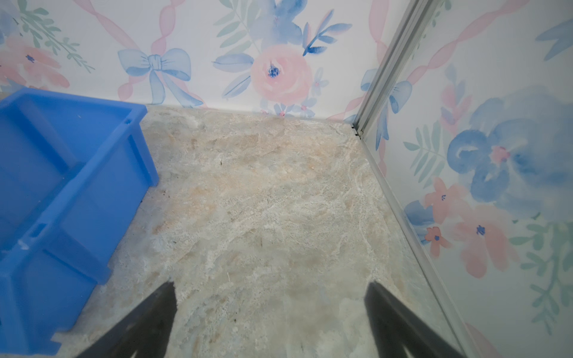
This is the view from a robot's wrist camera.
### Estimate how far from the lens the surface at (x=325, y=44) is.
[a] 0.897 m
[b] 0.426 m
[b] 0.426 m

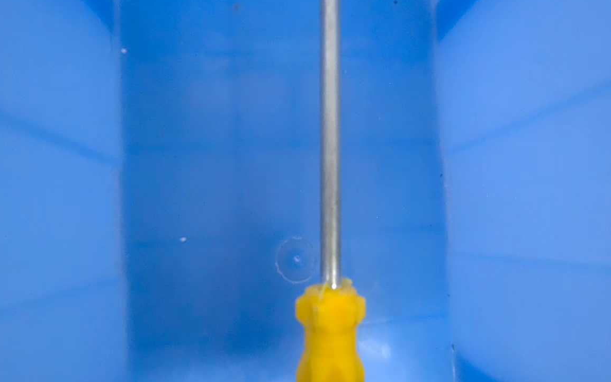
### Estimate how far from the lens the surface at (x=137, y=94) is.
[a] 0.083 m
[b] 0.233 m
[c] 0.139 m
[c] 0.139 m

